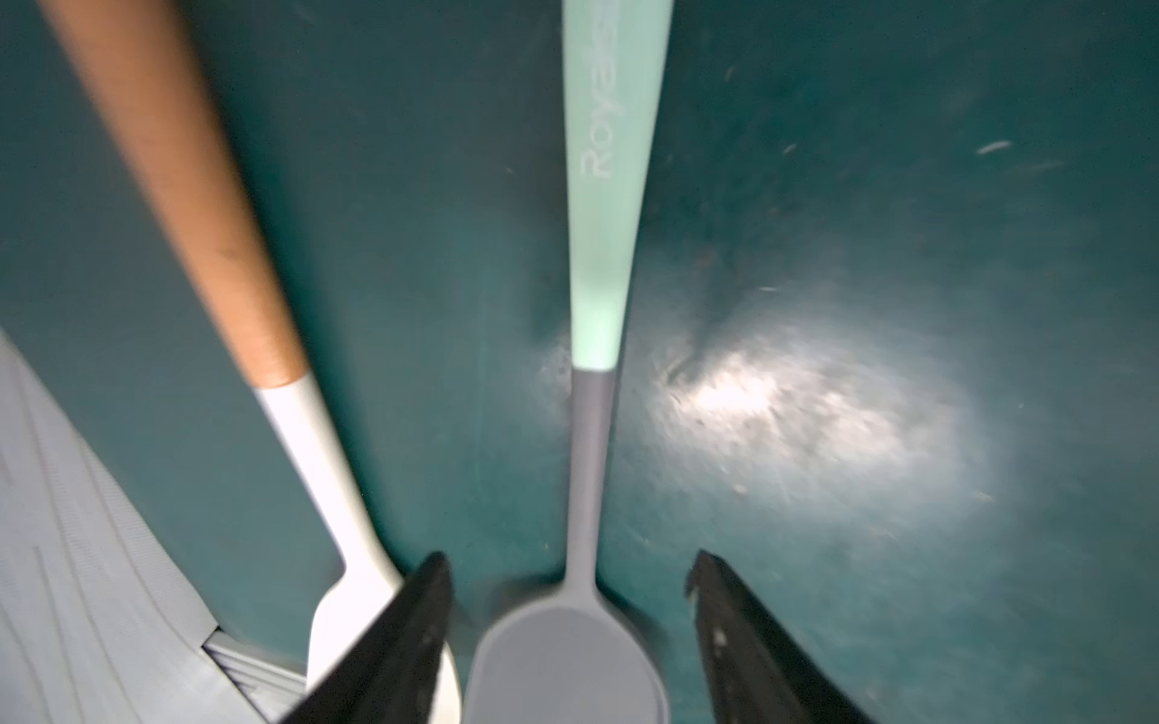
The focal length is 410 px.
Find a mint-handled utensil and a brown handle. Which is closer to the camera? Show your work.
Mint-handled utensil: pixel (561, 665), depth ≈ 18.8 cm
Brown handle: pixel (122, 38), depth ≈ 8.6 cm
Compare the depths: 8.6 < 18.8
Closer: brown handle
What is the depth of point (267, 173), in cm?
11.0
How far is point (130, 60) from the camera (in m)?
0.09
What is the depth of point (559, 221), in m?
0.10
